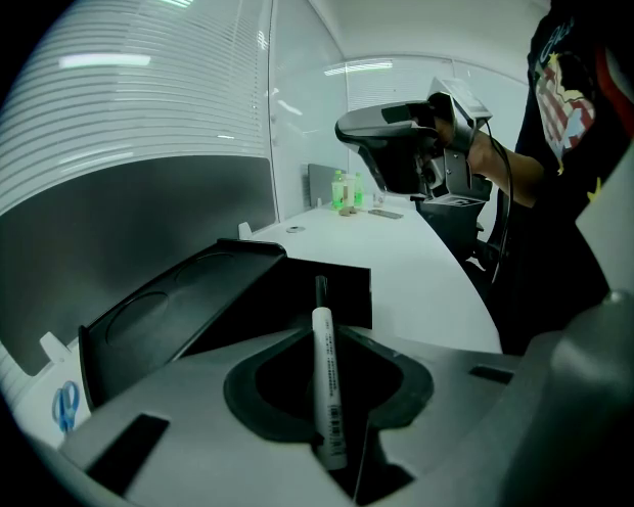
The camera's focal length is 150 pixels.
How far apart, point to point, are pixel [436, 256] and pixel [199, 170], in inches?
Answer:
23.5 in
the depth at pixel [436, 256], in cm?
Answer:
31.8 cm
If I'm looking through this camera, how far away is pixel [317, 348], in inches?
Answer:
3.7 in
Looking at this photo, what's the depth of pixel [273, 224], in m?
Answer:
0.578 m
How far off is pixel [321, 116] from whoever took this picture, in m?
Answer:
0.806 m
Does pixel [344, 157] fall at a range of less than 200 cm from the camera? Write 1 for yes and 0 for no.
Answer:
1
